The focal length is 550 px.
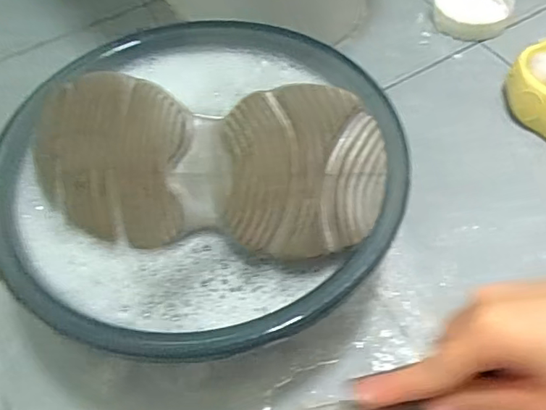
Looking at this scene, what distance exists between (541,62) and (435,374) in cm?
40.8

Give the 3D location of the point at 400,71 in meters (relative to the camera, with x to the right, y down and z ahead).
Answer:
(0.147, -0.153, 0.631)

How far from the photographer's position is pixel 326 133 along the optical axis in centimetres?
36.5

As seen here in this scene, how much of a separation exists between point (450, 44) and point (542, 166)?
7.63 inches

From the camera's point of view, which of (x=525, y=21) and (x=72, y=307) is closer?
(x=72, y=307)

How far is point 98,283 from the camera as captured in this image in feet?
1.249

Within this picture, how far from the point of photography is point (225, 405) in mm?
426

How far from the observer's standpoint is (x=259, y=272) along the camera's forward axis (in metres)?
0.385

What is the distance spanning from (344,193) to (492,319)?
0.136 metres

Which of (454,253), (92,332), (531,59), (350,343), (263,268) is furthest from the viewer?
(531,59)

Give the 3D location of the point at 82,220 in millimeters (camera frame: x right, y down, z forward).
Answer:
(-140, 11, 406)

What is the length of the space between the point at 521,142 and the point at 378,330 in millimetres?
261

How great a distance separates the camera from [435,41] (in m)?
0.649

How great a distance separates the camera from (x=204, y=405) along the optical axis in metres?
0.426

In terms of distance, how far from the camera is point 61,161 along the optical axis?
0.407 meters

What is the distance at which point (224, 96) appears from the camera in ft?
1.584

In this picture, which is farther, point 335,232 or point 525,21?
point 525,21

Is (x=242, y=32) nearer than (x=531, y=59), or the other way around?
(x=242, y=32)

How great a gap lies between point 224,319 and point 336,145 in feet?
0.450

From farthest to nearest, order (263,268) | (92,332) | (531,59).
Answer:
(531,59) → (263,268) → (92,332)

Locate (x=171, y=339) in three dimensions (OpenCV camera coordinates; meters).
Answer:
(-0.063, 0.083, 0.340)

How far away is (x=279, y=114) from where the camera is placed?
36.9 centimetres

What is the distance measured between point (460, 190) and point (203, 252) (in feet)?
0.890
